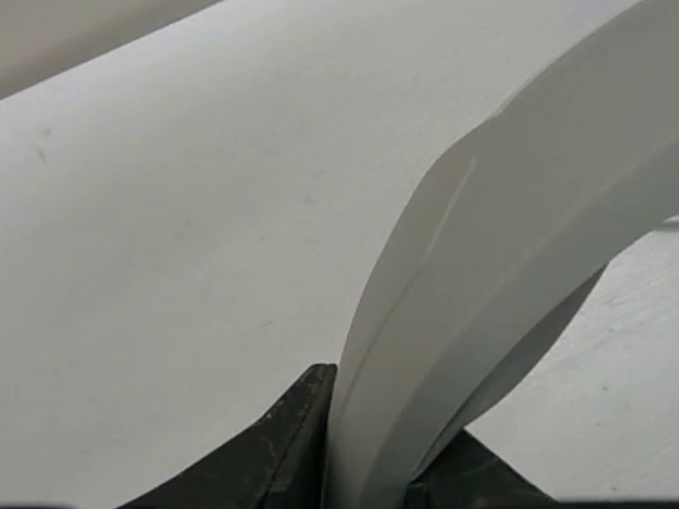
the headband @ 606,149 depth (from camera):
72mm
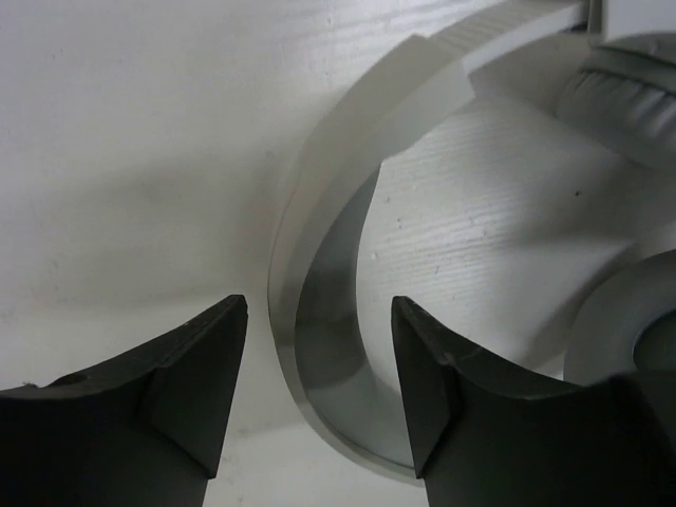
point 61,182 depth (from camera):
159mm
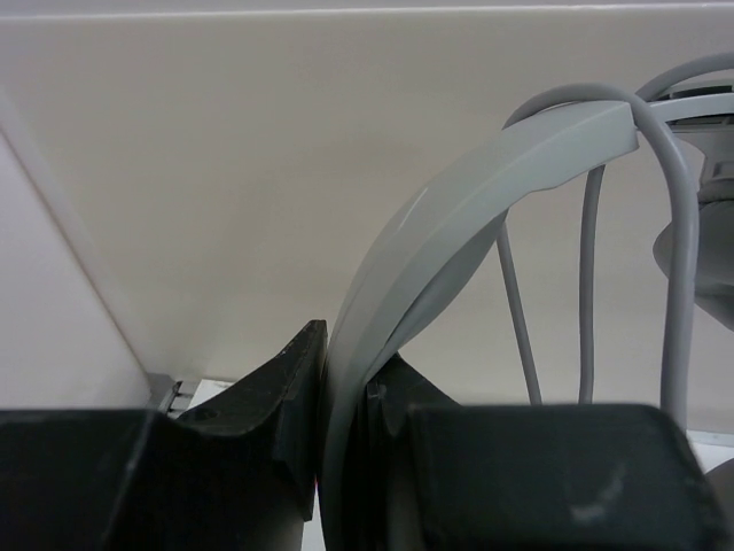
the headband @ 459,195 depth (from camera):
92mm
